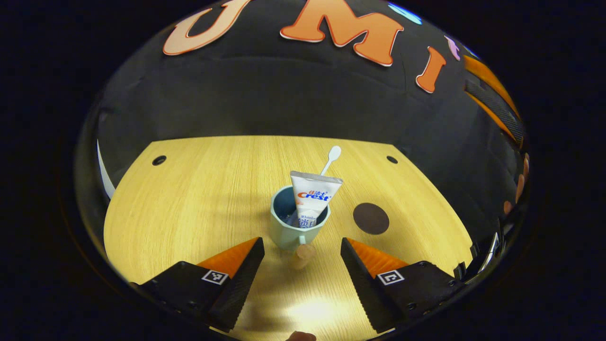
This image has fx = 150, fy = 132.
The range from the camera to the dark round coaster @ (371,218) is 31 cm.
The range from the camera to the white toothpaste tube @ (313,194) is 14 cm.
The range from the camera to point (206,210) is 26 cm.
The range from the camera to the teal cup @ (289,232) is 17 cm.
The range from the camera to the wooden desktop @ (189,199) is 27 cm.
The range from the camera to point (226,222) is 25 cm.
Seen from the camera, point (223,157) lies at a depth of 41 cm.
The scene depth at point (418,174) is 53 cm.
